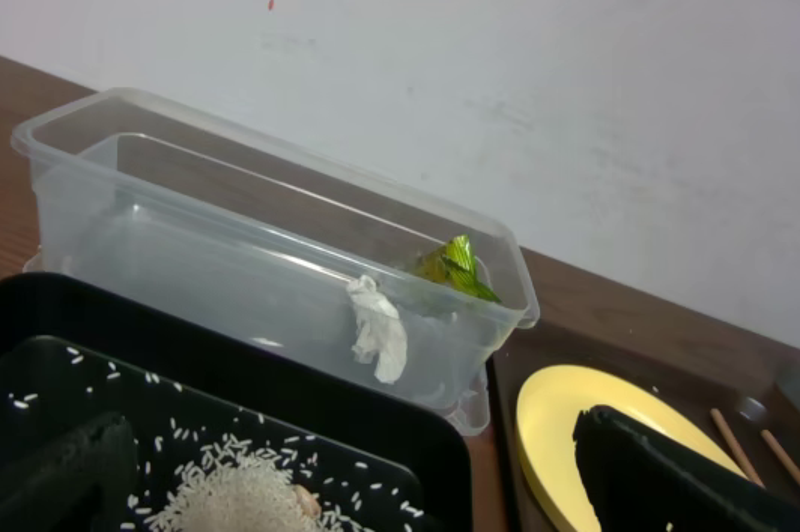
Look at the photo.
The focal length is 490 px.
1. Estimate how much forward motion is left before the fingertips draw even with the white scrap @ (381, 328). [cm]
The remaining forward travel before the fingers are even with the white scrap @ (381, 328) is 17.5 cm.
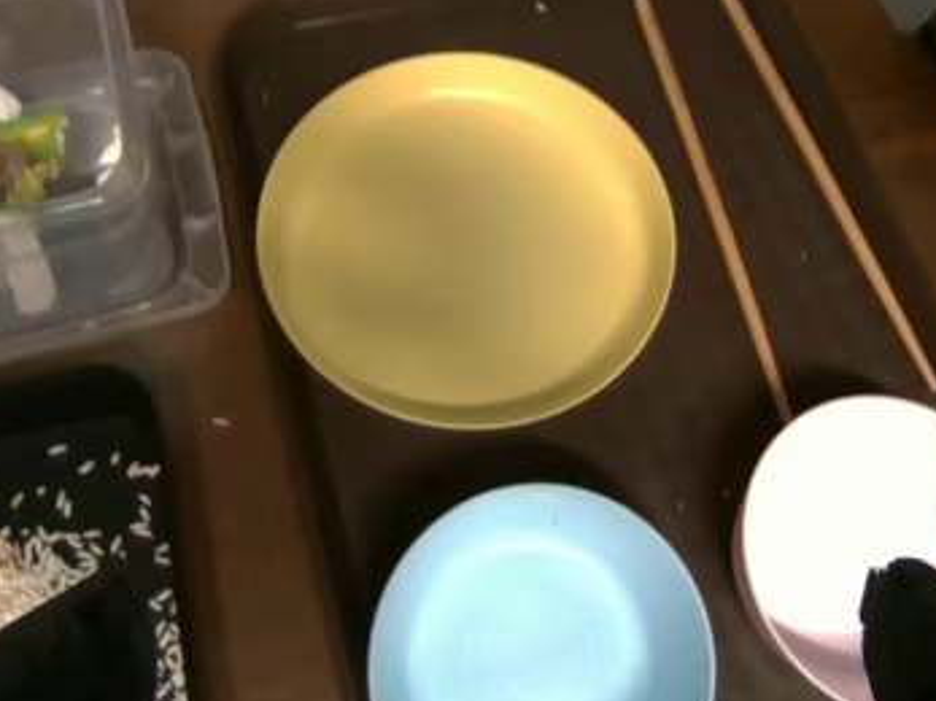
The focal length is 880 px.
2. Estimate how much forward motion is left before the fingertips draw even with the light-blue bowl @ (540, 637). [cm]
The remaining forward travel before the fingers are even with the light-blue bowl @ (540, 637) is 17.3 cm.
